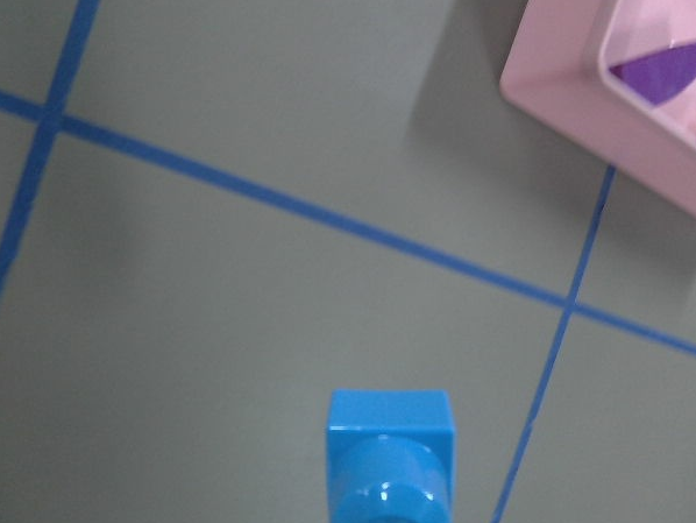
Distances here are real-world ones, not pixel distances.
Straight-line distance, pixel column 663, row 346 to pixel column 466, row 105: 31.0 cm.
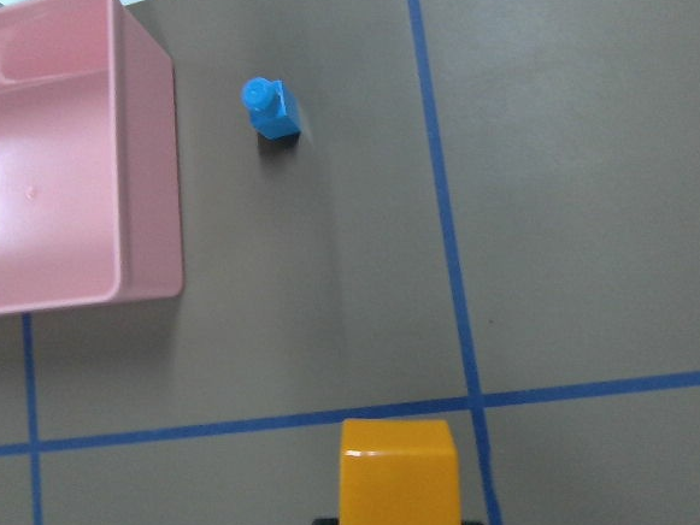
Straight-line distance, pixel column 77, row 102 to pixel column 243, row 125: 17.5 cm.
